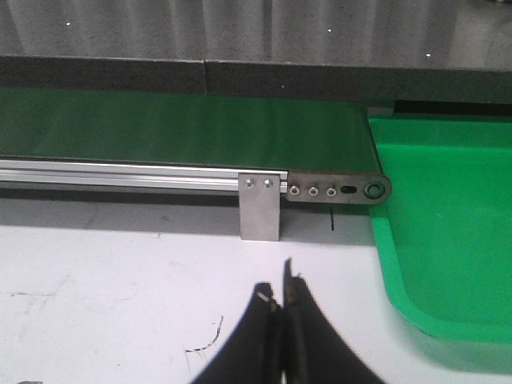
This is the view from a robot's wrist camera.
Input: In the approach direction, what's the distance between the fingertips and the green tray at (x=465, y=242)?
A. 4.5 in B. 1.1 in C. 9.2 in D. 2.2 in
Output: C
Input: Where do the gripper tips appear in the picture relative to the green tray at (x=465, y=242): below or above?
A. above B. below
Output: B
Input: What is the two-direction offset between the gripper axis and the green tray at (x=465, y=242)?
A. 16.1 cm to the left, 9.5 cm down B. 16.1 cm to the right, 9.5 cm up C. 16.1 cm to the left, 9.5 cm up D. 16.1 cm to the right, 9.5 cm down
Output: D
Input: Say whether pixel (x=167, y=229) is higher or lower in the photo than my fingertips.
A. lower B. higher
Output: B
